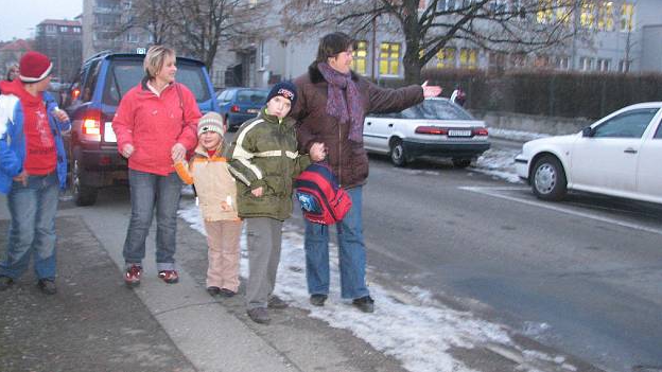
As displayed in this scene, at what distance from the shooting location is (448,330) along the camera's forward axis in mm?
4658

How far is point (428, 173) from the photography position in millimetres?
13846

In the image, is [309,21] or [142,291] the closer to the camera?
[142,291]

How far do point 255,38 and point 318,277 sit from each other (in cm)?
3503

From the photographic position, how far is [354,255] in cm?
485

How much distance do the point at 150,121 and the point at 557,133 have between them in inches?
802

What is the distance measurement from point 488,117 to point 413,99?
2241cm

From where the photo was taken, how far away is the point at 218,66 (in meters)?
53.3

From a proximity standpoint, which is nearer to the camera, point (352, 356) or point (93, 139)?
point (352, 356)

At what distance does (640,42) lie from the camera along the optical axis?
4490 cm

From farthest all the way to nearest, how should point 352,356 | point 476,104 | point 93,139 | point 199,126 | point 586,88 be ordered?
point 476,104 > point 586,88 > point 93,139 > point 199,126 > point 352,356

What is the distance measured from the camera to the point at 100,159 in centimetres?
811

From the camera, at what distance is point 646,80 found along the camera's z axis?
69.8ft

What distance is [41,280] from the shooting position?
5087 mm

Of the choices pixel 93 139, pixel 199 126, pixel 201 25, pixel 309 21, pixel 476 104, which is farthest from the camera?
pixel 201 25

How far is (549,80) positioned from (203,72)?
17.6 metres

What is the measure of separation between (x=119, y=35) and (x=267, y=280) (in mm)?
38671

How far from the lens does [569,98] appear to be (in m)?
23.4

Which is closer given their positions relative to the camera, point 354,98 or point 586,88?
point 354,98

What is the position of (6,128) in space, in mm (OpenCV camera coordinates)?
(-2183, -386, 4746)

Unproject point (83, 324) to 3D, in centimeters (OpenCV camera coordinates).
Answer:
(-158, 89, 449)

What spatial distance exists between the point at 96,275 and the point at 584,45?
1885 cm

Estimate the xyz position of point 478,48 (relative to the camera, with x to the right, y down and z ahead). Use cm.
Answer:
(407, -379, 1938)
